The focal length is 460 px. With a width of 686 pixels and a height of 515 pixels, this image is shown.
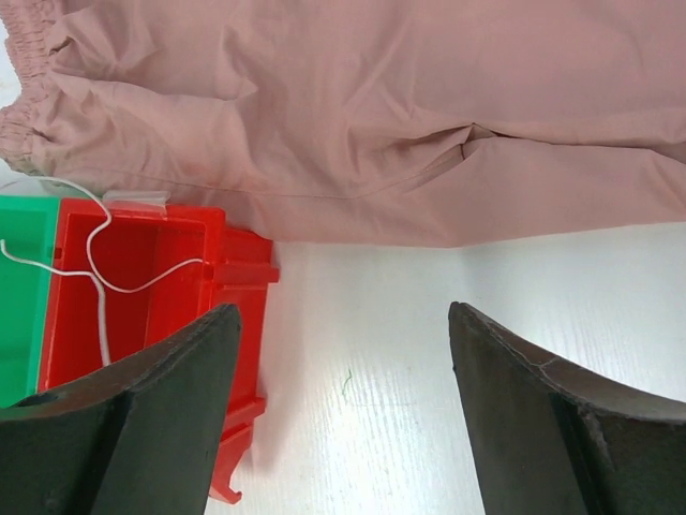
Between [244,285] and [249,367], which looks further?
[249,367]

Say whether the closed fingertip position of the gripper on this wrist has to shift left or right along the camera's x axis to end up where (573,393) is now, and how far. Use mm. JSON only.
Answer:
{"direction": "right", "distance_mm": 39}

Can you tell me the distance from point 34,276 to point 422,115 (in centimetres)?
34.5

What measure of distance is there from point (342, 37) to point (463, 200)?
0.135 m

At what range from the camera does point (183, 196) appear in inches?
12.15

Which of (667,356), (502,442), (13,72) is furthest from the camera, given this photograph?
(13,72)

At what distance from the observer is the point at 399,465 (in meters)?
0.284

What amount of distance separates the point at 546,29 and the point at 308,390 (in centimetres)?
26.1

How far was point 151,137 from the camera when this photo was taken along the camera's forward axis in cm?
30.8

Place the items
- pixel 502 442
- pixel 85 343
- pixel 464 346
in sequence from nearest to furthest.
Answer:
pixel 502 442, pixel 464 346, pixel 85 343

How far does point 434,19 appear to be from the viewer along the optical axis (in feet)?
0.917

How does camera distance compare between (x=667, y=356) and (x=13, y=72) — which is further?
(x=13, y=72)

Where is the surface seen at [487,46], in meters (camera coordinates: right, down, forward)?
(0.084, -0.122, 0.267)

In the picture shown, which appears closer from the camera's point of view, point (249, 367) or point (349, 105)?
point (349, 105)

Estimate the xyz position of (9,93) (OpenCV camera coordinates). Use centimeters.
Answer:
(-30.9, -15.1, 42.7)

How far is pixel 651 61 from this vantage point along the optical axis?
24.0 cm

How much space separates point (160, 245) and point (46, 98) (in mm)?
132

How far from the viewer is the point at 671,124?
23.0 centimetres

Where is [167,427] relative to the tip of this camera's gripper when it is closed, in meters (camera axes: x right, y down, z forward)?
(-0.033, 0.016, -0.060)

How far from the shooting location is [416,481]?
0.919 feet

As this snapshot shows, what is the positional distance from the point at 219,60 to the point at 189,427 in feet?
0.881

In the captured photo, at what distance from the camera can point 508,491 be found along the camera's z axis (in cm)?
9.5

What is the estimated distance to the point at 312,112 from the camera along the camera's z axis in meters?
0.302

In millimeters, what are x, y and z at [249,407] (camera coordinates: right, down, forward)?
(-58, 93, 288)

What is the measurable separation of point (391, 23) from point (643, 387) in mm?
255

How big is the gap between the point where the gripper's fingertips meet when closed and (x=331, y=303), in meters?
0.157

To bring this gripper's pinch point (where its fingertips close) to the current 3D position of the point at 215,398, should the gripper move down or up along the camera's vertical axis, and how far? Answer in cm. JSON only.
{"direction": "down", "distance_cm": 2.0}
